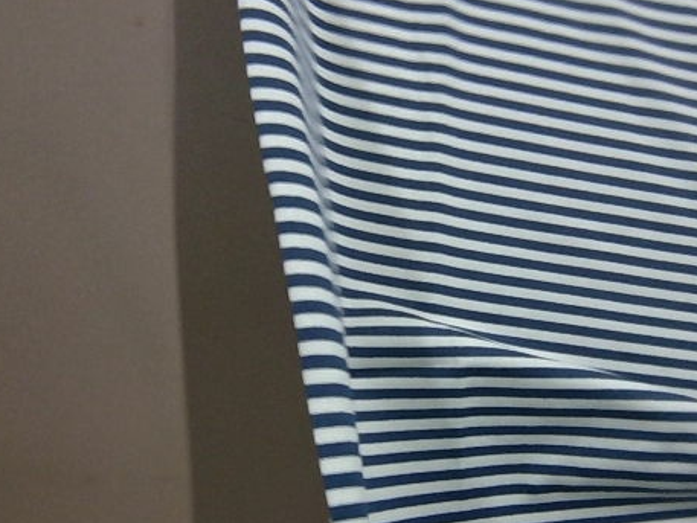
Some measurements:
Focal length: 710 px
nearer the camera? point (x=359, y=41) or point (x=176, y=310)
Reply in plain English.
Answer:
Point (x=176, y=310) is closest.
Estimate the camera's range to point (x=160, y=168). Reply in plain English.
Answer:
I'd say 20.1 centimetres.
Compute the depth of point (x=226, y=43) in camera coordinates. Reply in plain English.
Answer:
Looks like 21.1 centimetres.
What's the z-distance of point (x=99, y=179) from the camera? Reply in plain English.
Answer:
19.7 centimetres or so.
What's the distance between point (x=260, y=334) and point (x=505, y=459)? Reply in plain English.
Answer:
Looks like 8.1 centimetres.
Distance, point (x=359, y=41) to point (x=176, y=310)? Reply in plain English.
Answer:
About 10.6 centimetres.
